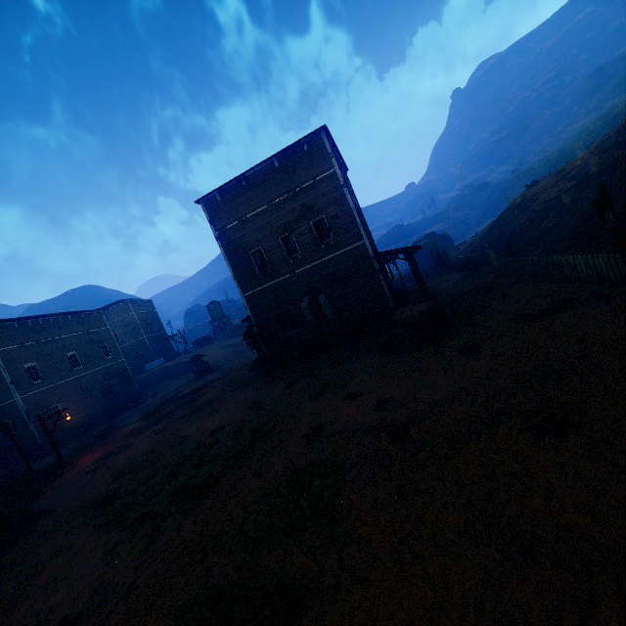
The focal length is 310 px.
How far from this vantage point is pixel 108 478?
12.6 meters

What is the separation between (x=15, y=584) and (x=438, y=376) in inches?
467

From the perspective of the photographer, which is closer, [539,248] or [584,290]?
[584,290]

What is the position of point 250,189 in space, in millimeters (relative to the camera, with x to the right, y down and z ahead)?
(-3485, -6943, 17562)

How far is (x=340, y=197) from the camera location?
16438 millimetres

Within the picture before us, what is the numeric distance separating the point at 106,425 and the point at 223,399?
53.8 feet

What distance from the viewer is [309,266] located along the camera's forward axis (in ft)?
57.3

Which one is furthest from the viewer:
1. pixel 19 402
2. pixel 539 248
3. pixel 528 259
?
pixel 19 402

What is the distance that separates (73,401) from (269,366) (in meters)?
20.1

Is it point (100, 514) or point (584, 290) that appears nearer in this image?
point (100, 514)

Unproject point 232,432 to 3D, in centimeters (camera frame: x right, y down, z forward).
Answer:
(-300, 445, 1163)

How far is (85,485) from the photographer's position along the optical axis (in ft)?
42.4

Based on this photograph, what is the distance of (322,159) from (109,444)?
2061cm

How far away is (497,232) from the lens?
27.5 metres

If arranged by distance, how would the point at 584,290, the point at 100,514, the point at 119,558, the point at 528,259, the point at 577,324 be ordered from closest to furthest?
the point at 119,558 → the point at 577,324 → the point at 100,514 → the point at 584,290 → the point at 528,259

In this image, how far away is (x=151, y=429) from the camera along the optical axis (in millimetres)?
18000

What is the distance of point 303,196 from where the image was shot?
1691cm

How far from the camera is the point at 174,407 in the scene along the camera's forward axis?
859 inches

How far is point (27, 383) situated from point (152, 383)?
16789 millimetres

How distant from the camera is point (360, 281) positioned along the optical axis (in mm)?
16922

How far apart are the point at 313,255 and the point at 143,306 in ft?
144

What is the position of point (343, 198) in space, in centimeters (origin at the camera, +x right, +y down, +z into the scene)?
(161, -602, 1641)

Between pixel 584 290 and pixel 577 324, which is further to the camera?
pixel 584 290
